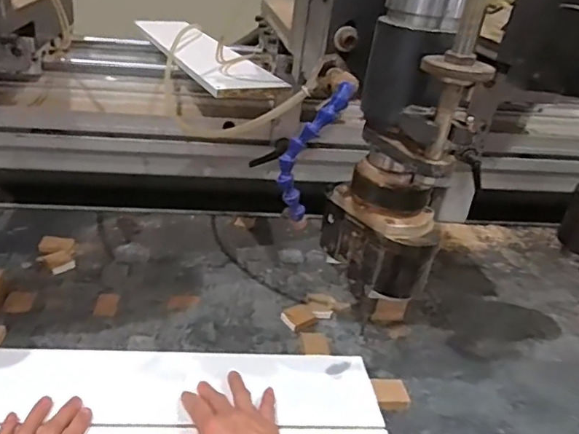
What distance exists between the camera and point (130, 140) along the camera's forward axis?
2.711 feet

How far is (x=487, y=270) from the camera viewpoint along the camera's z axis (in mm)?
881

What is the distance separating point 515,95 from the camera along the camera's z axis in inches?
35.21

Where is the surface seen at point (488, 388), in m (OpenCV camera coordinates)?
(0.241, 0.210, 0.654)

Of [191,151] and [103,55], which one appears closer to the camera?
[191,151]

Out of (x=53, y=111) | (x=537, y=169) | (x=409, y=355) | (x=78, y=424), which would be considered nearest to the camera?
(x=78, y=424)

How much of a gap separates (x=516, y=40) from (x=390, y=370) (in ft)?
1.655

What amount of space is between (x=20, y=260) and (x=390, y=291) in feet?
1.780

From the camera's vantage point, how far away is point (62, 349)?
591 mm

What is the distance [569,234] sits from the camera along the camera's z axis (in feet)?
2.209

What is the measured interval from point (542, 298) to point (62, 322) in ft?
2.348

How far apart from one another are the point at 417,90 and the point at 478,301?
0.423 m

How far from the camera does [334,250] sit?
60.8 cm

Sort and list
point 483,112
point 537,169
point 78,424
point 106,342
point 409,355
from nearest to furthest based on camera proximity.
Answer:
point 78,424, point 106,342, point 409,355, point 483,112, point 537,169

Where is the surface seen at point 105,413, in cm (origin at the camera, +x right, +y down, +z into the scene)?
(-19.4, 20.6, 52.3)

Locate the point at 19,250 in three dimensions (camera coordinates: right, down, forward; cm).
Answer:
(-42.4, 5.2, 76.0)

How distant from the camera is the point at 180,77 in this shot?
0.829 metres

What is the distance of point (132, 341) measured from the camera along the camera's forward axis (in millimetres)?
630

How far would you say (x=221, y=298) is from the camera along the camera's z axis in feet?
2.384

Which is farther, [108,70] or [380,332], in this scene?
[108,70]

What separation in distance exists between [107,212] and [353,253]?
50.6cm

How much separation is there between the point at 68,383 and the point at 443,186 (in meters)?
0.727

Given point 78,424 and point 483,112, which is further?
point 483,112
